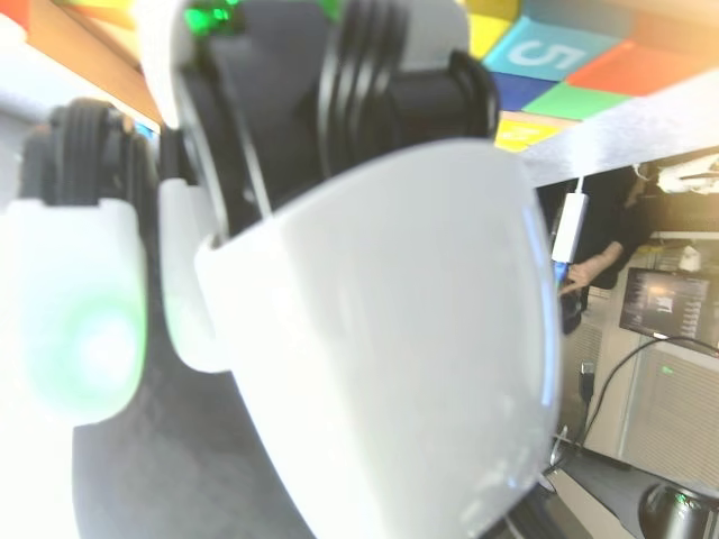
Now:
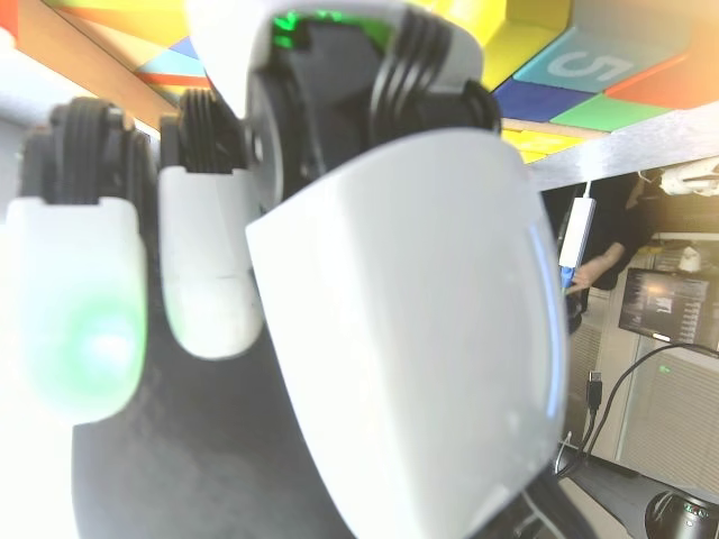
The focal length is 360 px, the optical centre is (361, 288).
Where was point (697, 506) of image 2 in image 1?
[688, 498]
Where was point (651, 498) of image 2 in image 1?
[643, 490]
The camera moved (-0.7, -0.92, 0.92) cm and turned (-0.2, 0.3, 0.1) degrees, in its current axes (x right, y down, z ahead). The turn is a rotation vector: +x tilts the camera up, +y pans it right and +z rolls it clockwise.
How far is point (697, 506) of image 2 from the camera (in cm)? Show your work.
Match in image 1: (688, 498)
Lens distortion: too large to triangulate
Depth ≈ 37.7 cm
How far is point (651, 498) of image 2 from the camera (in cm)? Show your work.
Match in image 1: (643, 490)
Lens distortion: too large to triangulate
Depth ≈ 42.3 cm
